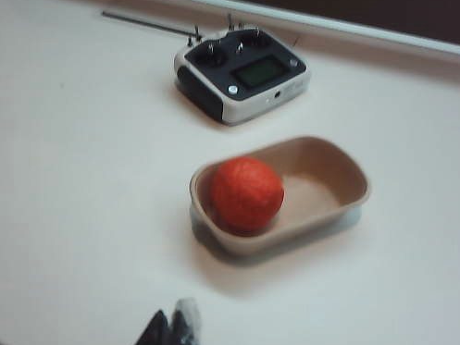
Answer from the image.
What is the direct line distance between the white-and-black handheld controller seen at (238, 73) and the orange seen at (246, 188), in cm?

23.5 centimetres

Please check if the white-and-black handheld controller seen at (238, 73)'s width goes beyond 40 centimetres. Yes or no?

no

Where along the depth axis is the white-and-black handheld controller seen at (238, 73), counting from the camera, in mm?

589 millimetres

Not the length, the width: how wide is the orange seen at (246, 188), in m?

0.071 metres

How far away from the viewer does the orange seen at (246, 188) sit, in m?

0.406 metres

